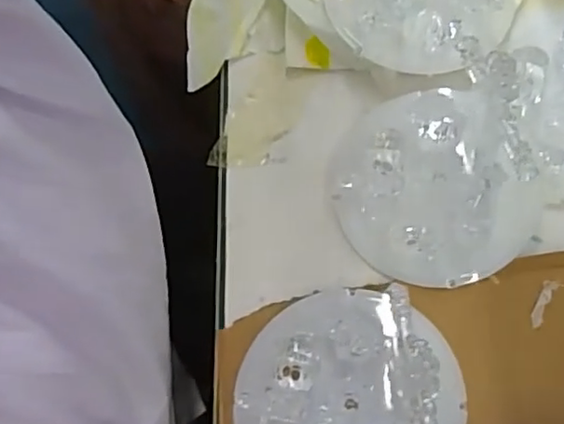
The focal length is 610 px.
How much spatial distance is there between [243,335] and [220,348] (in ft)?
0.05

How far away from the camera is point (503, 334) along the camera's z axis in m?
0.36

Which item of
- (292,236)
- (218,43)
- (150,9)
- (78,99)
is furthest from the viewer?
(150,9)

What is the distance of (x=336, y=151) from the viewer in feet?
1.33

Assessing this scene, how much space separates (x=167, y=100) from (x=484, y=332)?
2.384ft

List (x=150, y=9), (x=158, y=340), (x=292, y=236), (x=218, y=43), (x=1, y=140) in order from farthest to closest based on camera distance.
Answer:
(x=150, y=9), (x=218, y=43), (x=292, y=236), (x=158, y=340), (x=1, y=140)

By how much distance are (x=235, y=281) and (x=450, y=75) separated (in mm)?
196

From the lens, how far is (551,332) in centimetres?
35.1

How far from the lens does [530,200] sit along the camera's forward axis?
372 mm

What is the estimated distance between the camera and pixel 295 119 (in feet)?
1.39

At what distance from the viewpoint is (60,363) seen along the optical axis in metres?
0.25

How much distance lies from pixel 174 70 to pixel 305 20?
550 millimetres

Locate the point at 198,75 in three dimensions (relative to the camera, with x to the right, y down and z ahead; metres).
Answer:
(-0.060, -0.099, 0.454)

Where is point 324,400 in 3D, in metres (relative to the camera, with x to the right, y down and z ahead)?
(0.024, 0.106, 0.338)

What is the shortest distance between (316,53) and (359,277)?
0.533 feet

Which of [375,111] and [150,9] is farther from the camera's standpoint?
[150,9]

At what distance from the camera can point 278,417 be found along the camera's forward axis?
0.34m

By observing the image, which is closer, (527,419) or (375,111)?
(527,419)

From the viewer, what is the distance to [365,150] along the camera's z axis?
1.286 feet

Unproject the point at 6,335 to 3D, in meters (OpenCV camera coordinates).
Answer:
(-0.100, 0.045, 0.231)

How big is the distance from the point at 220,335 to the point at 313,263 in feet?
0.24

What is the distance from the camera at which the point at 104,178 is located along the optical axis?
28.7cm
